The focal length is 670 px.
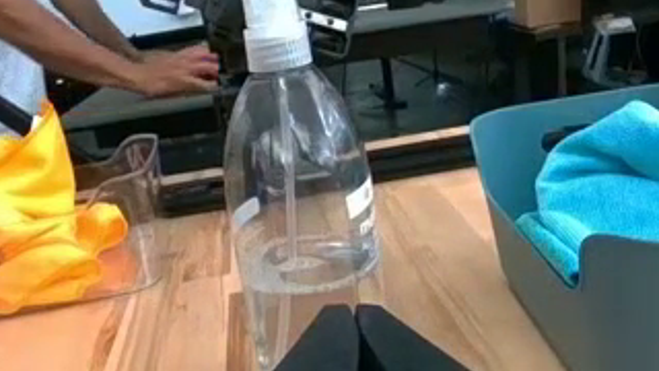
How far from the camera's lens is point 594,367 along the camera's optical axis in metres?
0.327

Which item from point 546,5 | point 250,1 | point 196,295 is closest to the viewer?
point 250,1

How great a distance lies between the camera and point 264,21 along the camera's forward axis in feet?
1.085

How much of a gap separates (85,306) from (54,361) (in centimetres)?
8.7

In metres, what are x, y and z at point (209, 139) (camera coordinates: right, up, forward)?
(-0.203, 0.077, 1.110)

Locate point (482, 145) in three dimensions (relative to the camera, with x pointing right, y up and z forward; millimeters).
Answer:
(106, 27, 471)

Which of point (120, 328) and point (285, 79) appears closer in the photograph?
point (285, 79)

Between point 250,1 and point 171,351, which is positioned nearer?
point 250,1

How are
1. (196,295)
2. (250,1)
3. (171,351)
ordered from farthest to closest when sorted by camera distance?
(196,295) > (171,351) > (250,1)

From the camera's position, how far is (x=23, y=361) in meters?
0.482

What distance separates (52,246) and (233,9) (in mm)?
251

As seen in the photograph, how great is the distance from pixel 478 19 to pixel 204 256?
68.8 centimetres

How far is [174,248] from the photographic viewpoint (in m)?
0.668

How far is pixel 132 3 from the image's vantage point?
338.2 cm

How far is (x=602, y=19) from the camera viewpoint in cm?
234.9

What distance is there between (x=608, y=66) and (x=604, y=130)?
2564 mm

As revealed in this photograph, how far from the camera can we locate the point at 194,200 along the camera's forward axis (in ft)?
2.517

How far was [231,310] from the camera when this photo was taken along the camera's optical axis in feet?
1.711

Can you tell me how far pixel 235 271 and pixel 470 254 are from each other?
8.05 inches

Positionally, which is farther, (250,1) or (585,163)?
(585,163)

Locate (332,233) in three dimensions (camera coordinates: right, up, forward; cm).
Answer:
(0.1, -2.5, 34.0)

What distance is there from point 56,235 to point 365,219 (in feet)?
1.081

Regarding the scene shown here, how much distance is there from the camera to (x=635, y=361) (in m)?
0.297
